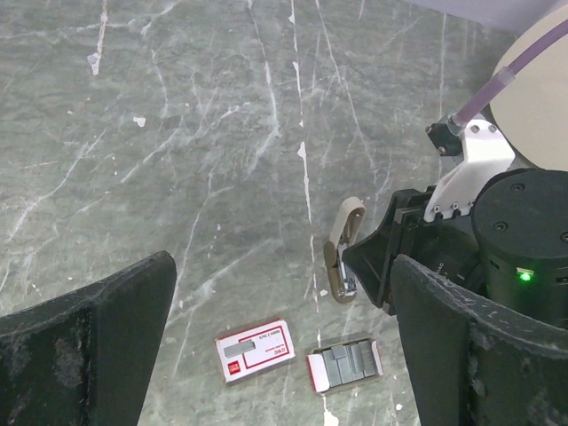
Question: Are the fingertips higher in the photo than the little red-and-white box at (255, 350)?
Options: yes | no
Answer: yes

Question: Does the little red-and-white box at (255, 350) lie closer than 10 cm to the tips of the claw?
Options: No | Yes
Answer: No

